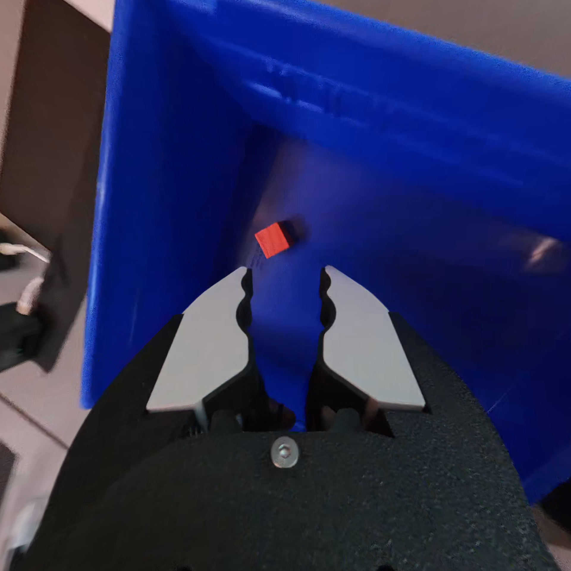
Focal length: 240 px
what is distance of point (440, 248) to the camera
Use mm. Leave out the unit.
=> 171
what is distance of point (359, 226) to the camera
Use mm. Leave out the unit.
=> 179
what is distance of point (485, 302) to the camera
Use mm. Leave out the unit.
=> 174
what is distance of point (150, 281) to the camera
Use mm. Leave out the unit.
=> 152
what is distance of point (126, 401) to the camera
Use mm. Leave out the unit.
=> 64
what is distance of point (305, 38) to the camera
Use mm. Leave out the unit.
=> 79
